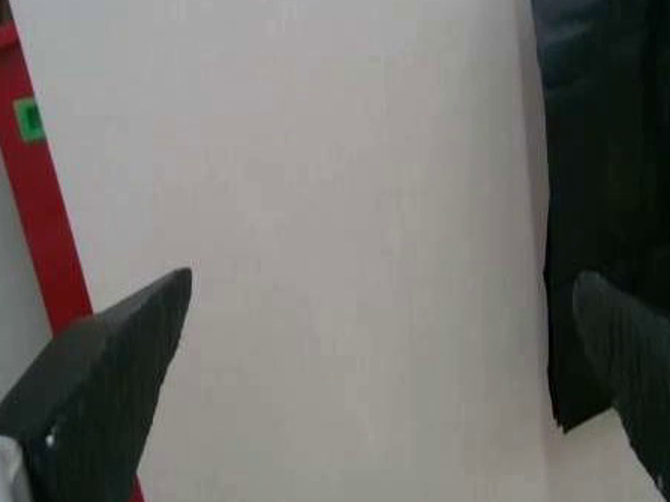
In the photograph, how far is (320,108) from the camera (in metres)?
0.457

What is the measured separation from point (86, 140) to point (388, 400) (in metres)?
0.363

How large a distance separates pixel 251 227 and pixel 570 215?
292mm

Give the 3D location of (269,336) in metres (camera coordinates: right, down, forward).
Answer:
(-0.068, 0.068, 0.511)

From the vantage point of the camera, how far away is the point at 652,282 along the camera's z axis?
1.418 feet

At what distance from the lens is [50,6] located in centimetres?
45.7

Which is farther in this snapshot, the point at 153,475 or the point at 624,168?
the point at 153,475

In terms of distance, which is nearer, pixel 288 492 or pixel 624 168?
pixel 624 168

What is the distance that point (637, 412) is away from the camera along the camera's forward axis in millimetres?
99

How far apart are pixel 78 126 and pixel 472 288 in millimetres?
403

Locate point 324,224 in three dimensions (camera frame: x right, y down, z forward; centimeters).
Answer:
(-0.9, -1.9, 48.0)

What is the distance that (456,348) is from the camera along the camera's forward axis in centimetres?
49.6

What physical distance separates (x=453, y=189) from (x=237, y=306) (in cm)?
23.4

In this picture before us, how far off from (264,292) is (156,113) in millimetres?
166

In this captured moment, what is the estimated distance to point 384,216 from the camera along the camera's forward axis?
473 mm

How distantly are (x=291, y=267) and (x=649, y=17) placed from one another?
343mm

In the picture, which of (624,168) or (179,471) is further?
(179,471)

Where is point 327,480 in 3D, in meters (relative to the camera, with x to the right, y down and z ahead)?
(-0.008, 0.195, 0.543)

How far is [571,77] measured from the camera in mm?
380

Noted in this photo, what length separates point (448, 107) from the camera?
1.465 ft

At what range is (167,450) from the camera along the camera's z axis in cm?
55.4
